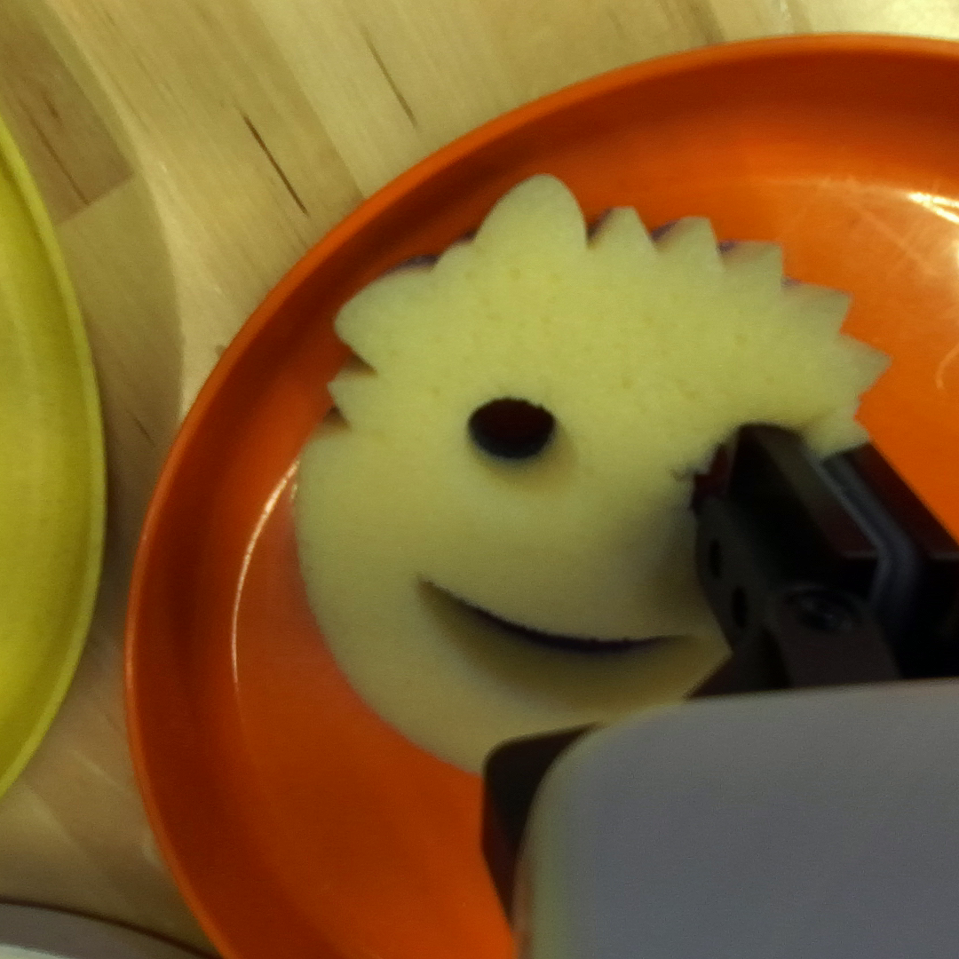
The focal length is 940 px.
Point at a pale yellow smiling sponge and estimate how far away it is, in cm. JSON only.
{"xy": [645, 337], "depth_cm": 14.3}
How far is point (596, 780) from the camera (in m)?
0.073
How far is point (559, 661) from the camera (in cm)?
17.2
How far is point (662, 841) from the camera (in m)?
0.068
